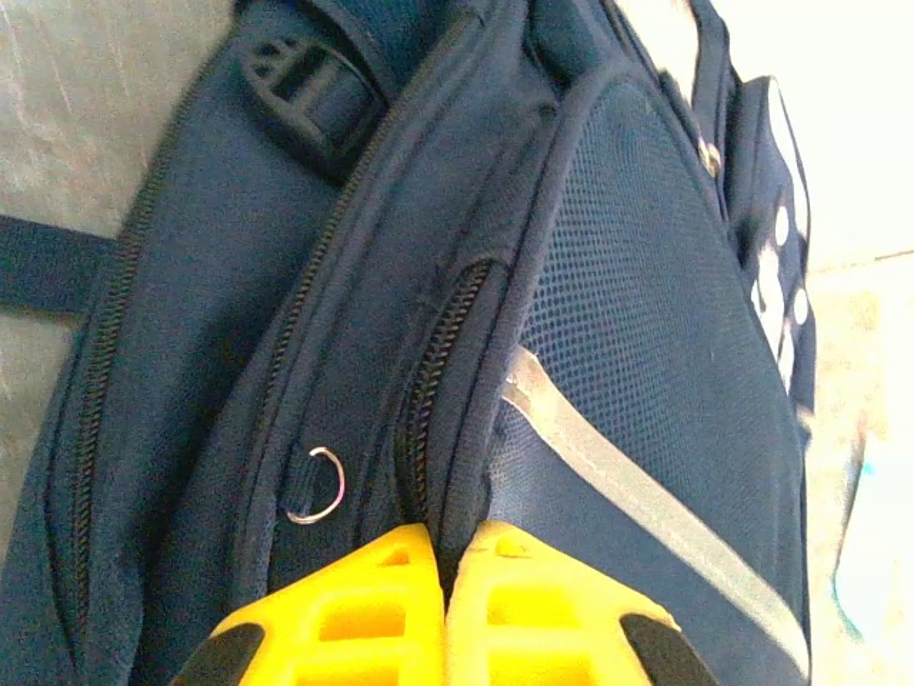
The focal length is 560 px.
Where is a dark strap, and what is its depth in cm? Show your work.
Location: (49, 263)
Edge pixels: (40, 309), (58, 227)
Size in pixels = sqrt((58 - 40)^2 + (309 - 227)^2) = 84 px
Physical size ≈ 2.4 cm
Depth = focal length * physical size / size in pixels = 560 * 2.4 / 84 = 16.0 cm
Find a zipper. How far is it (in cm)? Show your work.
Location: (423, 393)
Edge pixels: (405, 505), (463, 272)
Size in pixels = sqrt((463 - 405)^2 + (505 - 272)^2) = 240 px
Physical size ≈ 4.4 cm
Depth = focal length * physical size / size in pixels = 560 * 4.4 / 240 = 10.3 cm
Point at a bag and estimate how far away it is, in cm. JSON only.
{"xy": [353, 267], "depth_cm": 11.8}
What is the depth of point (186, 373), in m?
0.145
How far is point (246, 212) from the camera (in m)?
0.167
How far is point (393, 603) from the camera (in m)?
0.069
